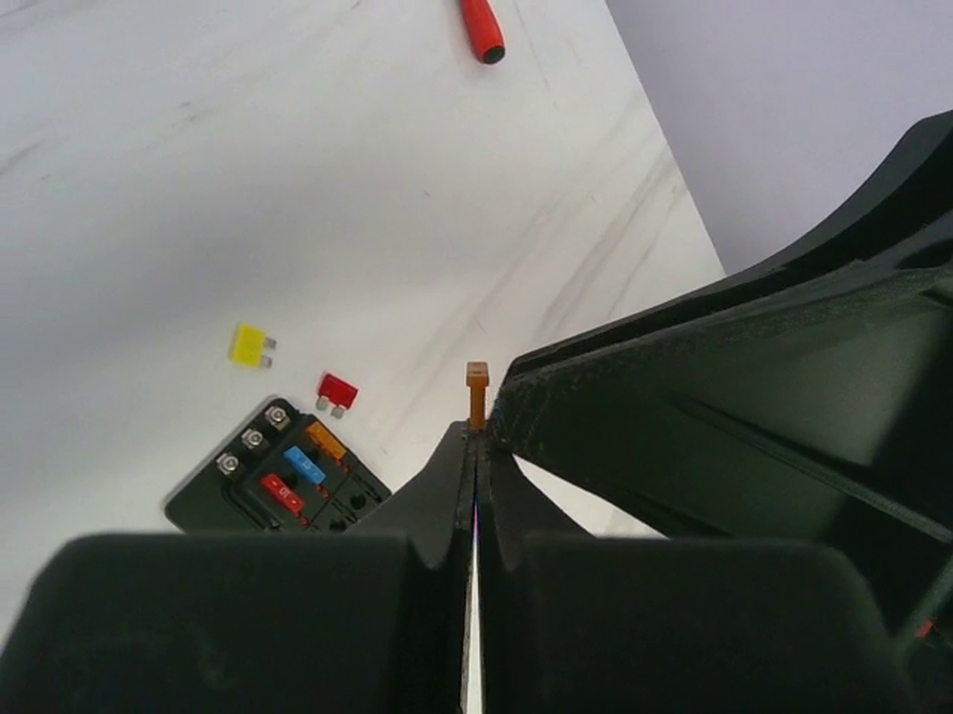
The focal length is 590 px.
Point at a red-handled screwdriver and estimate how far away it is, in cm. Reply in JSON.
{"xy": [481, 23], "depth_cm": 44.3}
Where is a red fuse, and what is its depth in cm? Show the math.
Location: (276, 487)
Edges: (264, 476), (301, 510)
Size in the image = sqrt((301 - 264)^2 + (510 - 476)^2) = 50 px
Actual size: about 2.1 cm
Distance from the camera = focal length * actual size / size in the image = 590 * 2.1 / 50 = 24.8 cm
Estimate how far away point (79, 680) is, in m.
0.030
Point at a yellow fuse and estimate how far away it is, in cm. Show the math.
Location: (249, 342)
Edges: (248, 365), (258, 329)
Size in the image = sqrt((258 - 248)^2 + (365 - 329)^2) = 37 px
Actual size: about 1.8 cm
Distance from the camera = focal length * actual size / size in the image = 590 * 1.8 / 37 = 28.7 cm
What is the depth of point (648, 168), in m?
0.572
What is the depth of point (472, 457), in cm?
12.2
